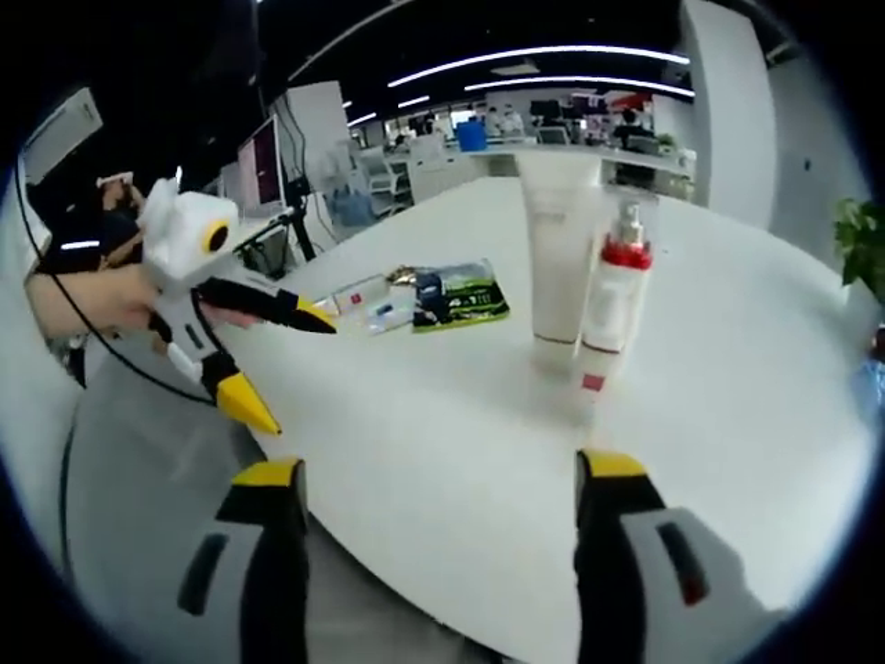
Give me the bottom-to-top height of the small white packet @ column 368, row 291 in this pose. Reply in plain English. The small white packet @ column 368, row 291 stands 0.027 m high.
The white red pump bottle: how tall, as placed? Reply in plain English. The white red pump bottle stands 0.145 m high.
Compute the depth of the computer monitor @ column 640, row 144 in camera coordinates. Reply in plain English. The photo places the computer monitor @ column 640, row 144 at a depth of 2.226 m.
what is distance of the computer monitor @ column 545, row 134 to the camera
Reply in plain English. The depth of the computer monitor @ column 545, row 134 is 2.754 m.
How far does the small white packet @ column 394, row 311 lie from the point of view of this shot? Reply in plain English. The range from the camera to the small white packet @ column 394, row 311 is 0.379 m.
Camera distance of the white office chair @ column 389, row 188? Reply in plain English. In this image, the depth of the white office chair @ column 389, row 188 is roughly 3.146 m.
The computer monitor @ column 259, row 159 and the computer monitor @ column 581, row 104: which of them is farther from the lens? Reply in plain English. Of the computer monitor @ column 259, row 159 and the computer monitor @ column 581, row 104, the more remote from the camera is the computer monitor @ column 581, row 104.
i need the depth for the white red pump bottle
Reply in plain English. The white red pump bottle sits 0.141 m from the camera.
